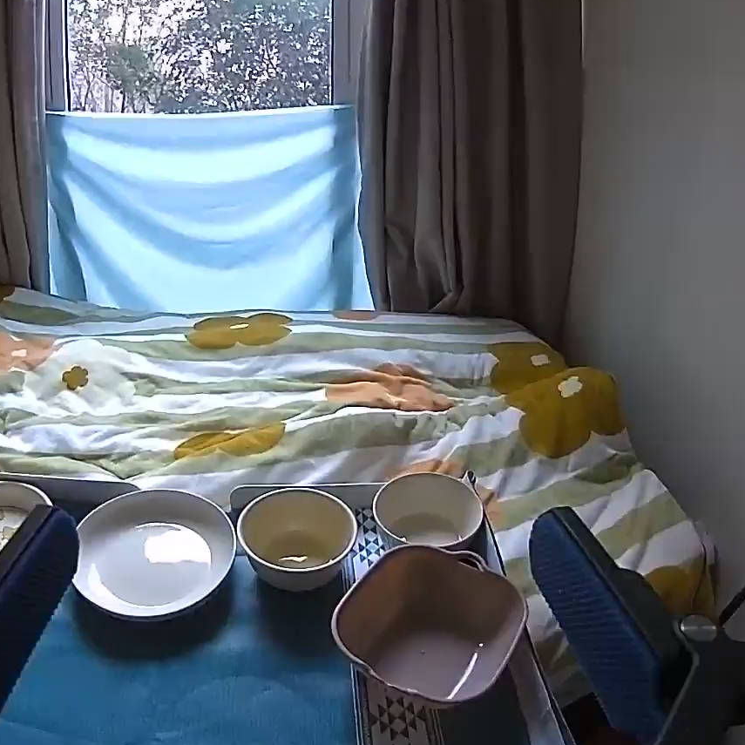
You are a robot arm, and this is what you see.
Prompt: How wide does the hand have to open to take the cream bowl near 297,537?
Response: about 112 mm

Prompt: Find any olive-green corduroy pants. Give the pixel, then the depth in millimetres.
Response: I can't tell, because I don't see any olive-green corduroy pants.

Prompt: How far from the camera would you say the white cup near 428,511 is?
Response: about 560 mm

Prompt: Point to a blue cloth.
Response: 214,724

